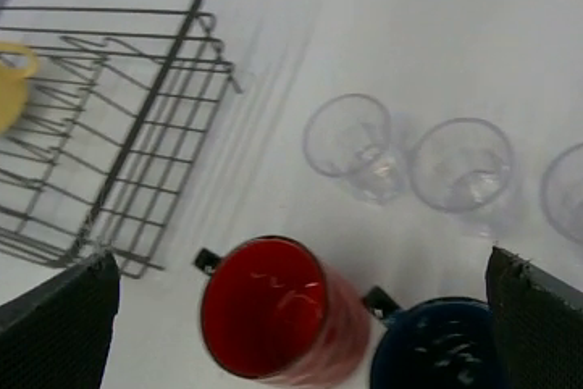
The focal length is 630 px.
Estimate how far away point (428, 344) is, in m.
0.353
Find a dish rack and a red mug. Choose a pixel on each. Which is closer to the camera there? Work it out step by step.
Dish rack: pixel (91, 171), depth ≈ 61.8 cm
Red mug: pixel (285, 322), depth ≈ 45.3 cm
Comparison: 45.3 < 61.8
Closer: red mug
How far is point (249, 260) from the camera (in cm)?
41.2
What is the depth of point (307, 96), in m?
0.547
